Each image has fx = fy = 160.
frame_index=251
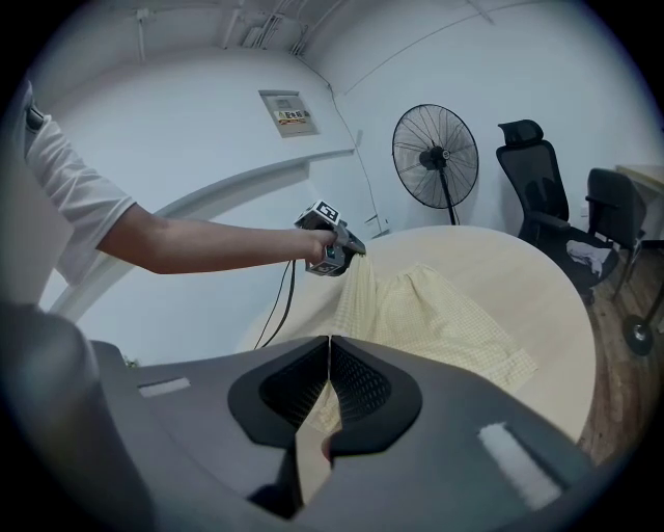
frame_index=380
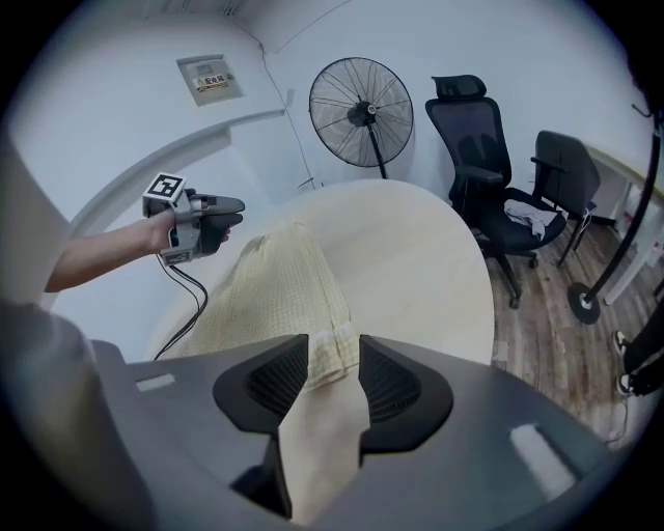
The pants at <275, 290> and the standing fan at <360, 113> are 118.5 cm apart.
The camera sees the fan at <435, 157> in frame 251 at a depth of 88.3 cm.
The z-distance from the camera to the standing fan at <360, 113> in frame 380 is 80.7 cm.
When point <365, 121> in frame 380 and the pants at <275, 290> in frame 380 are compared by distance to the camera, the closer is the pants at <275, 290> in frame 380.
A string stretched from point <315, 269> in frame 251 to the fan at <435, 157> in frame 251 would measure 119.4 cm.
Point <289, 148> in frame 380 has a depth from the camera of 132.5 cm.
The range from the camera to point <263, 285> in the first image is 105.6 cm.
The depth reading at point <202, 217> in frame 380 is 22.9 cm.
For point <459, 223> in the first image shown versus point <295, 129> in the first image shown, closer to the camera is point <295, 129> in the first image shown.
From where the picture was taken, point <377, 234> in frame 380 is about 27.7 cm away.
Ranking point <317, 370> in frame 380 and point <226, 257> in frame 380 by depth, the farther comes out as point <226, 257> in frame 380.
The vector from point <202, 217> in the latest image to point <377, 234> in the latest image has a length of 32.1 cm.
